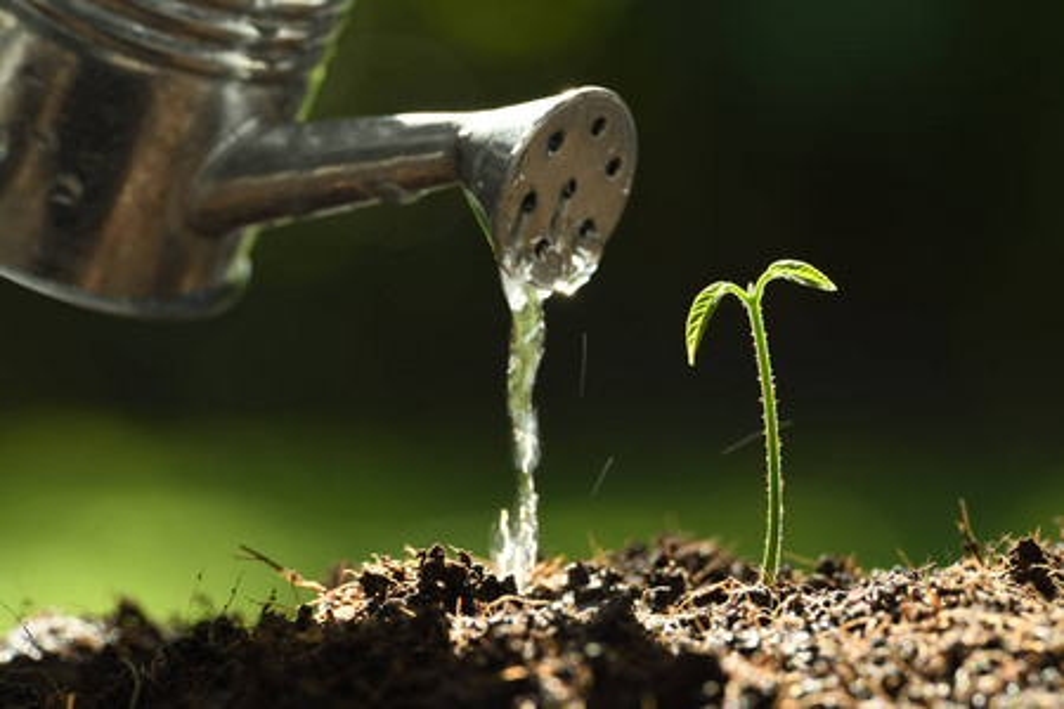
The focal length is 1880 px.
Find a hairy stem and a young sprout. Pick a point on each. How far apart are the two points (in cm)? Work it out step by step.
Hairy stem: pixel (767, 440), depth ≈ 37.6 cm
Young sprout: pixel (764, 376), depth ≈ 37.4 cm
Gap in the image plane ≈ 1.3 cm
Depth gap = 37.6 − 37.4 = 0.2 cm
Straight-line distance = √(gap in the image plane² + depth gap²) = √(1.3² + 0.2²) = 1.3 cm
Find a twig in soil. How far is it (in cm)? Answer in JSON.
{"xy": [284, 573], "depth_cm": 39.2}
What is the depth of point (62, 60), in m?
0.405
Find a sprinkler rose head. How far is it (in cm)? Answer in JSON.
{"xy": [549, 183], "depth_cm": 37.8}
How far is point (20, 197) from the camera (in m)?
0.417
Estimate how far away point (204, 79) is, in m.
0.415
